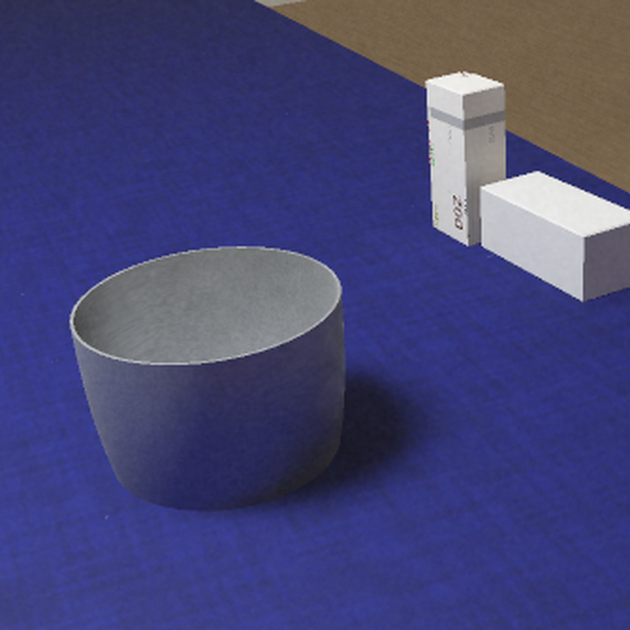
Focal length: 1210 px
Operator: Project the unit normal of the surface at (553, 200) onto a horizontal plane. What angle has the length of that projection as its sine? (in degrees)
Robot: 0 deg
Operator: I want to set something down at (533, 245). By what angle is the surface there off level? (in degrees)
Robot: 90 deg
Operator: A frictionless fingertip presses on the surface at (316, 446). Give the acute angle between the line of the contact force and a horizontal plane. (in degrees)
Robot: 9 deg
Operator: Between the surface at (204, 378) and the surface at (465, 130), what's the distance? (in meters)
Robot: 0.246 m
